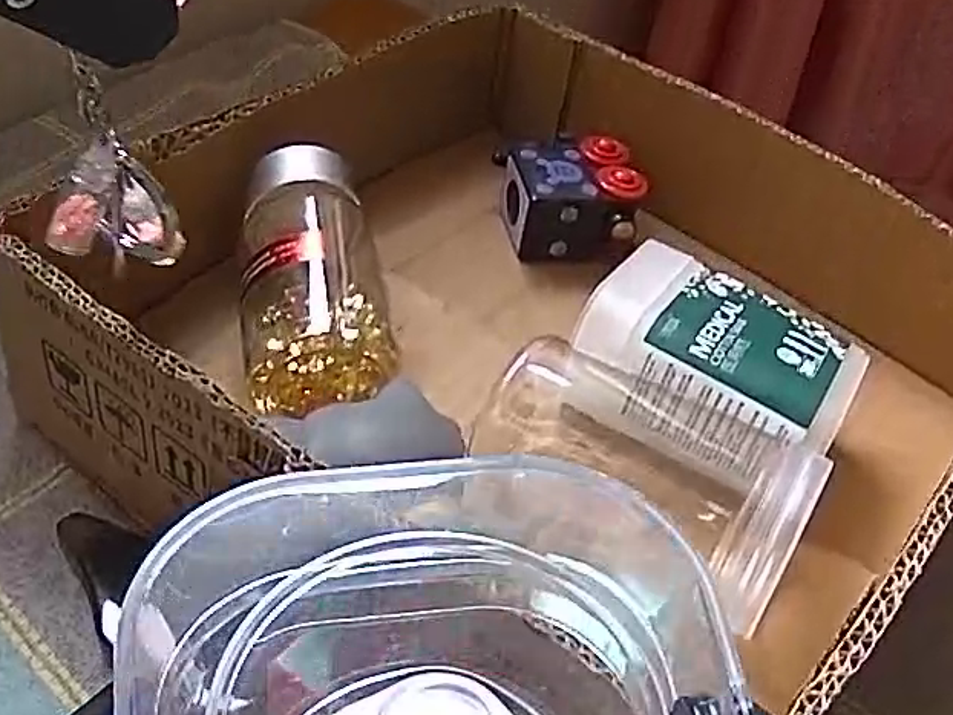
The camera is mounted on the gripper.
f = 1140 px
The medical bottle seen at (720, 349) is the destination. Which way should the dark cube toy be pushed: left or right?
right
Horizontal centring check: should the black oval case seen at (100, 556) move left or right, with the camera held still?
right
State which way the glitter bottle seen at (314, 303) must move sideways for it to be horizontally centred in the photo.
right
